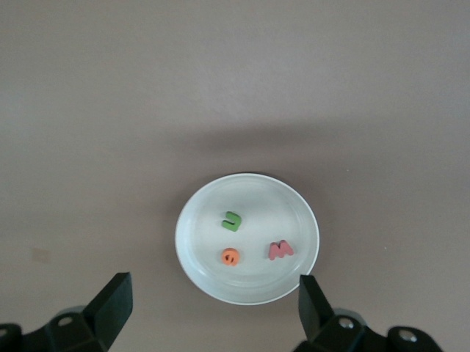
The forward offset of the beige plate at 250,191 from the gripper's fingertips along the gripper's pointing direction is 9.4 in.
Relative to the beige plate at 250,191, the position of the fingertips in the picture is lower.
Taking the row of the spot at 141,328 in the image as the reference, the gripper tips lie above it.
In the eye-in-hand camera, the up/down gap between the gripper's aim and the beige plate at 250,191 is 0.5 in up.
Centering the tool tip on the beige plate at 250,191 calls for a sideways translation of 1.2 in to the right.
